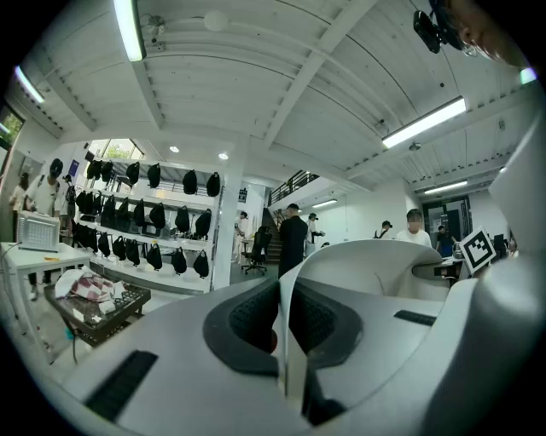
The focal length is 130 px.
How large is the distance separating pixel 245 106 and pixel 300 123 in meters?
0.837

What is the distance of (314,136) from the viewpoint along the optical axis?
75.20 inches

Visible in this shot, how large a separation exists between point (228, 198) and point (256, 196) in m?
2.577

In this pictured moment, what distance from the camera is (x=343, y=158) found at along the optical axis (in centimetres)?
235.6

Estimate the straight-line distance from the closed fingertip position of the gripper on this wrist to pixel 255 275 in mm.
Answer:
2943

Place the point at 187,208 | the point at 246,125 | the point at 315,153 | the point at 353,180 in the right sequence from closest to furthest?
the point at 187,208
the point at 246,125
the point at 315,153
the point at 353,180

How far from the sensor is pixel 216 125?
5.766ft

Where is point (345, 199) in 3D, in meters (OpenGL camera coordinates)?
(2.409, 0.566, -4.037)

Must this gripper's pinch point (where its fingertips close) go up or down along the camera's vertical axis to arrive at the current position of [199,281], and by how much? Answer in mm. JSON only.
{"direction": "down", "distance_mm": 667}

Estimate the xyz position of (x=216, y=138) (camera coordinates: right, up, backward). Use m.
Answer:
(-0.953, 1.273, -1.808)

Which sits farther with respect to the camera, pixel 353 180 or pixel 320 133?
pixel 353 180

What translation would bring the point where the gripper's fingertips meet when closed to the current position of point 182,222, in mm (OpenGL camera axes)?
(-891, -8, -965)

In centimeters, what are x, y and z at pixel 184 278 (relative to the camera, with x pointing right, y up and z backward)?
(-102.2, -70.3, -120.6)

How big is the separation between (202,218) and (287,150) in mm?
1940

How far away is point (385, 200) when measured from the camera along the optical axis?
2830 millimetres

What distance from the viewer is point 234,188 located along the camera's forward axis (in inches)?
72.82

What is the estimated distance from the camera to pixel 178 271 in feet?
3.436

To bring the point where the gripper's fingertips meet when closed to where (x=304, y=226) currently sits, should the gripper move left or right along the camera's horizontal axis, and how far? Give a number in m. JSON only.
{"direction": "right", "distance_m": 0.433}

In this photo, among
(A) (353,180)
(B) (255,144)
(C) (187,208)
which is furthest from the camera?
(A) (353,180)

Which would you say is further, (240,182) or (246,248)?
(246,248)

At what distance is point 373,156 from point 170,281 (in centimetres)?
369.6

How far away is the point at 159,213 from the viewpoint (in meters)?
1.007

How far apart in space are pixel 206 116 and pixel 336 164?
267.9 centimetres

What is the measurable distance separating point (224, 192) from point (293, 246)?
1251 mm

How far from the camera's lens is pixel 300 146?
2.196 meters

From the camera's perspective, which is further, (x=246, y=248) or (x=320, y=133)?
(x=246, y=248)

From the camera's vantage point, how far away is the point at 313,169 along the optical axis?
2.497 meters
